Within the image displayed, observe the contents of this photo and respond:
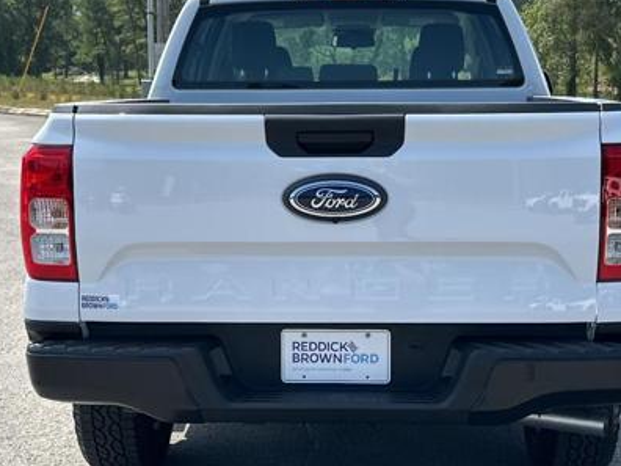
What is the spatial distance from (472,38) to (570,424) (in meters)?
2.23

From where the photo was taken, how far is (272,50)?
5.04 metres

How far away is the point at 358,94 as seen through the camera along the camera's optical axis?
4810 millimetres

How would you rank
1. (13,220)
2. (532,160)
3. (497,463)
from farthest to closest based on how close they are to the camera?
(13,220)
(497,463)
(532,160)

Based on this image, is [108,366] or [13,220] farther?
[13,220]

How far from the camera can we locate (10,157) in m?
18.2

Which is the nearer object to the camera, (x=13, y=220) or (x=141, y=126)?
(x=141, y=126)

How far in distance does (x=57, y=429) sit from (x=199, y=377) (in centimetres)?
199

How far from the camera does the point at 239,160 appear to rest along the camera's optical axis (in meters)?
3.20

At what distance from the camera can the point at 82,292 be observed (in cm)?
328

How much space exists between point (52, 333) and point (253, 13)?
2.30m

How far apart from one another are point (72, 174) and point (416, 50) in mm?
2350

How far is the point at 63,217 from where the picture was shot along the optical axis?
3.26 metres

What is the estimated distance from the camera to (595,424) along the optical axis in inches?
144

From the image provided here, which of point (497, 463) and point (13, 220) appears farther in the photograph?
point (13, 220)

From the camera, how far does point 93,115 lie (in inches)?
128

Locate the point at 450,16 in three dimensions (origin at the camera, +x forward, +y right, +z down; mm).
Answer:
(5066, 693, -1069)

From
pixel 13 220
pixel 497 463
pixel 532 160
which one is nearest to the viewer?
pixel 532 160

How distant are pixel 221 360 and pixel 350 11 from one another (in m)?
2.34

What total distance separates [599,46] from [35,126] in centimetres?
4058

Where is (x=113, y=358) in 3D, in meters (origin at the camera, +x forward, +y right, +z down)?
(3.24, -0.62, 0.39)

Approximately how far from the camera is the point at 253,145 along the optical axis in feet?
10.5

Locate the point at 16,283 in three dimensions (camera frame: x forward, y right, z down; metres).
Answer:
(8.27, -2.35, 0.40)
